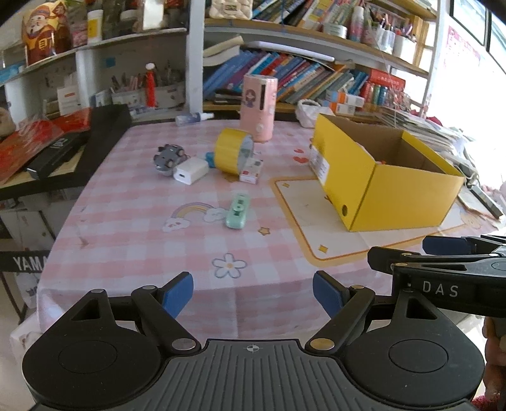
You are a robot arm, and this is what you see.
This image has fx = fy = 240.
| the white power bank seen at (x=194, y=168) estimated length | 2.5 inches |
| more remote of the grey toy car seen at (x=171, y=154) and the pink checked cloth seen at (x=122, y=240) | the grey toy car |
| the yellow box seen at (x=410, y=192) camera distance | 11.6 inches |
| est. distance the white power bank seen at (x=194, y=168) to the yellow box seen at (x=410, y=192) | 13.9 inches |
